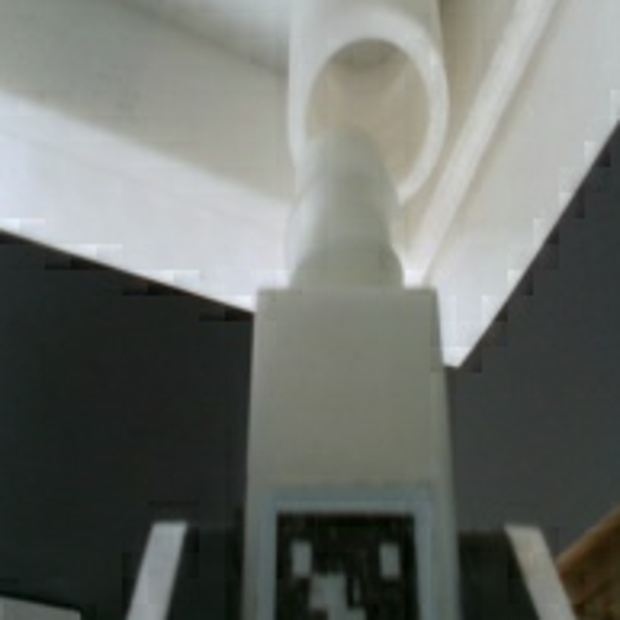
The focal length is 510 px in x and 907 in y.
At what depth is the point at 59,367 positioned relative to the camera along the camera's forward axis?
0.204 m

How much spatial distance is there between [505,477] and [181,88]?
0.192 m

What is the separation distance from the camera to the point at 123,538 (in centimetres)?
28.9

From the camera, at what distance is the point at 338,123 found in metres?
0.117

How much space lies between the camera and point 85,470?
0.817 feet

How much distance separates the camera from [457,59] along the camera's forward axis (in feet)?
0.357

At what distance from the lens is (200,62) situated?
4.70 inches

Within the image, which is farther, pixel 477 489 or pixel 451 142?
pixel 477 489

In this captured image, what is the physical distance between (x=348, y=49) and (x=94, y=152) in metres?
0.060

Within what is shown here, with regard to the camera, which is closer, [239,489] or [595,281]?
[595,281]

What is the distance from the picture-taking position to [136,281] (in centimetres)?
17.7

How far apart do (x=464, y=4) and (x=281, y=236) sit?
49 mm

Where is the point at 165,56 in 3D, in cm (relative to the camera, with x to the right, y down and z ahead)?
(-3.3, -3.3, 11.6)

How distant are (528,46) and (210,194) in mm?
67

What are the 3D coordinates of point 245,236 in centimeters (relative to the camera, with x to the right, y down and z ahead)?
(-1.5, -1.0, 12.0)

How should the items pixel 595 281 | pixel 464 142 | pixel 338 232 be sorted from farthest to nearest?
pixel 595 281
pixel 464 142
pixel 338 232

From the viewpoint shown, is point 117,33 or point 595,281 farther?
point 595,281

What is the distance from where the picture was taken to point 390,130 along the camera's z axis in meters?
0.116

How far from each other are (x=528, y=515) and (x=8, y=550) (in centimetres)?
29.5

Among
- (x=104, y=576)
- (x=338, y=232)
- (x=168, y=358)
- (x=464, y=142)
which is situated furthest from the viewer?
(x=104, y=576)

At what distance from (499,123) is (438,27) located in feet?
0.055

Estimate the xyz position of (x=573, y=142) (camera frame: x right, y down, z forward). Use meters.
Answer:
(0.053, -0.019, 0.103)

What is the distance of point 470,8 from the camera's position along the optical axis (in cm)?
10.6
